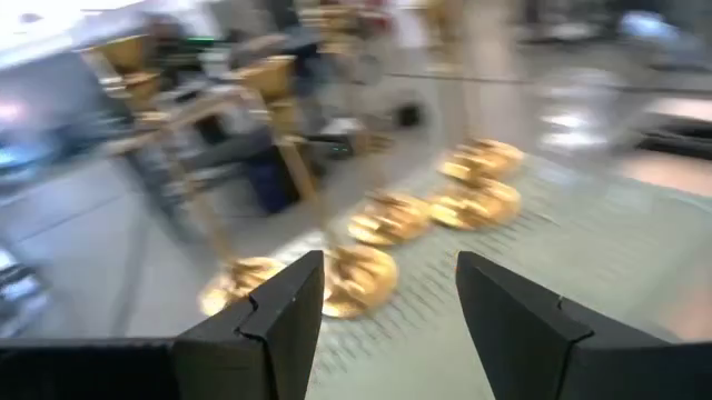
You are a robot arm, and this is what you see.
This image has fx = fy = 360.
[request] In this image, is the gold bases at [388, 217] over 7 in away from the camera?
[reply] Yes
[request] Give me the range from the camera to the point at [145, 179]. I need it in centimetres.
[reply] 252.1 cm
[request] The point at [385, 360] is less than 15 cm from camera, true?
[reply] No
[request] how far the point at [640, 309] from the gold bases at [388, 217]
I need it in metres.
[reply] 0.177 m
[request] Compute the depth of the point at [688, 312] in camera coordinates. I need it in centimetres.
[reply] 18.1 cm
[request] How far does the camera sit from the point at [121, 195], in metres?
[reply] 3.984 m
